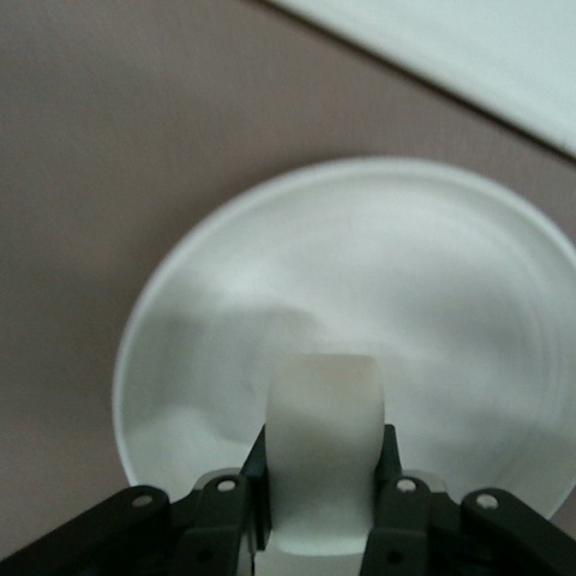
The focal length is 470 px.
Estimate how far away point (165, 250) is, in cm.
17.6
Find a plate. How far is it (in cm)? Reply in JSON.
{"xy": [450, 276], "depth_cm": 18.9}
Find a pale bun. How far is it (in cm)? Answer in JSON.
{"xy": [324, 415], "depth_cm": 12.6}
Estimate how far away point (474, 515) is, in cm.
10.6
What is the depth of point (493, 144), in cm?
18.2
